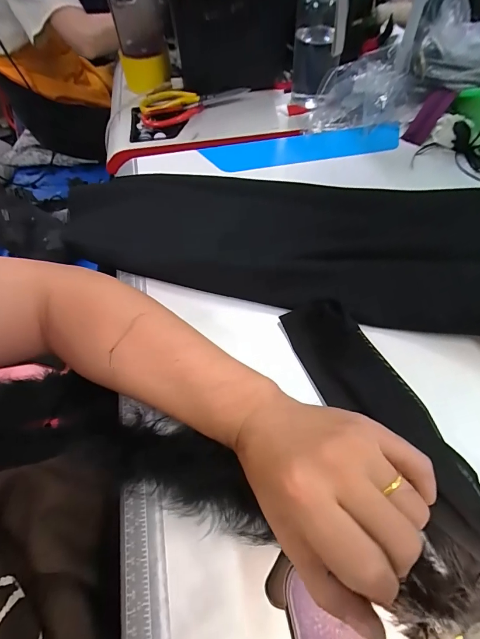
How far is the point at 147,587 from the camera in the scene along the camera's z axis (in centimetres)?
24.1

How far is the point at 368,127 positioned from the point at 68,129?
819mm

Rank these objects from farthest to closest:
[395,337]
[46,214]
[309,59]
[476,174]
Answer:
[46,214]
[309,59]
[476,174]
[395,337]

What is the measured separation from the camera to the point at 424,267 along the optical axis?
0.341m

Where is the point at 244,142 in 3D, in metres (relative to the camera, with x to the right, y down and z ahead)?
(0.007, -0.267, 0.515)

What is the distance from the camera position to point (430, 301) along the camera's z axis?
374 mm

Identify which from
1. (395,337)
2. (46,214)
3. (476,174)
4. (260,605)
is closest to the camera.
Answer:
(260,605)

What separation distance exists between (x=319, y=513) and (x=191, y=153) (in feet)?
1.679

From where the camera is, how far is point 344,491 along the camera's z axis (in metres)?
0.177

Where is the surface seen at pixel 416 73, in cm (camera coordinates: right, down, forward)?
(25.8, -36.2, 50.1)

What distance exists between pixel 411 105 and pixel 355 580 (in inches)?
24.64

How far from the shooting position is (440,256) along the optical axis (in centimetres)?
33.4

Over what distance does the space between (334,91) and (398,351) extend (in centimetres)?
42.3

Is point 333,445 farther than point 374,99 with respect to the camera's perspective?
No

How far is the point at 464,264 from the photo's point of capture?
34.1 centimetres

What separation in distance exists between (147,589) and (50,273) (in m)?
0.259

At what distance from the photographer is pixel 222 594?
0.233 meters

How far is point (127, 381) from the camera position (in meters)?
0.273

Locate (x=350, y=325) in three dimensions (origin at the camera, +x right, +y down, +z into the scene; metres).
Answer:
(0.105, 0.005, 0.325)

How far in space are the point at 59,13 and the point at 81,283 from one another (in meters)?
0.729

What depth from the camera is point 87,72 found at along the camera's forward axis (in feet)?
3.633

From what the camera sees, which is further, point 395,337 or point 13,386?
point 13,386

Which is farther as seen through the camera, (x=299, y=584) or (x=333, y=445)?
(x=299, y=584)
